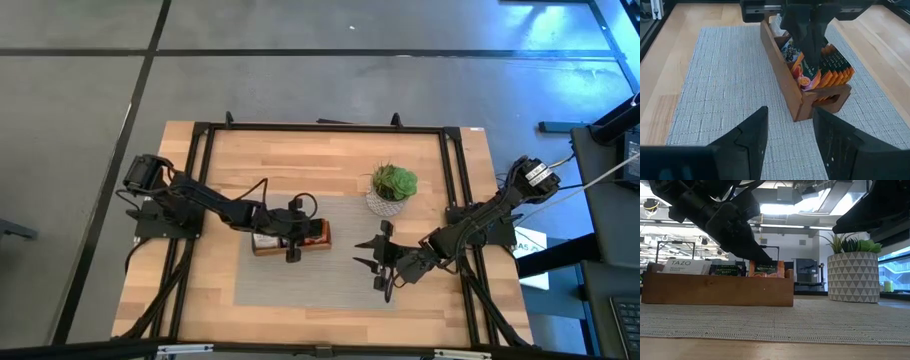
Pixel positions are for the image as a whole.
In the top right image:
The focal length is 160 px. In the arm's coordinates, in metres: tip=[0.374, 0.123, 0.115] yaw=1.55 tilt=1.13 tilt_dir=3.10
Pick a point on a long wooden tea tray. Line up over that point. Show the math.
Long wooden tea tray: at (789, 92)
Spot straight below the gripper: (782, 175)
Error right in the image ≈ 0.012 m
Error up in the image ≈ 0.107 m
Image right, in the arm's axes = (cos(yaw), sin(yaw)) = (cos(1.55), sin(1.55)) = (0.021, 1.000)
Image up, in the arm's axes = (-sin(yaw), cos(yaw)) = (-1.000, 0.021)
Move = error right × image right + error up × image up = 0.012 × (0.021, 1.000) + 0.107 × (-1.000, 0.021) = (-0.107, 0.014) m
Goal = tip + move = (0.374, 0.123) + (-0.107, 0.014) = (0.267, 0.137) m
Length of the move = √((-0.107)² + 0.014²) = 0.108 m
Lined up to begin with (within 0.02 m)? 0.108 ≥ 0.02, so no
